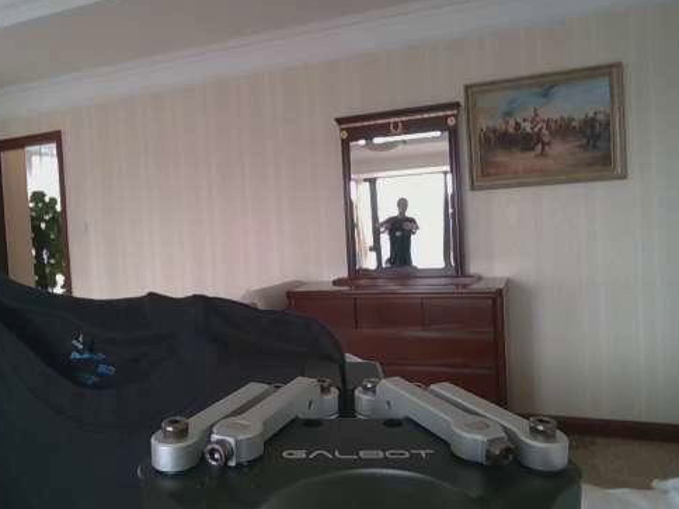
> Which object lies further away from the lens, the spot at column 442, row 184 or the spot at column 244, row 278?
The spot at column 244, row 278.
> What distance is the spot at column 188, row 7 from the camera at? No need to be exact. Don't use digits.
Two hundred ninety-seven centimetres.
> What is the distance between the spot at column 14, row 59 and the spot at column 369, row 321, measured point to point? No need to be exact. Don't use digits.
Two hundred ninety-nine centimetres.
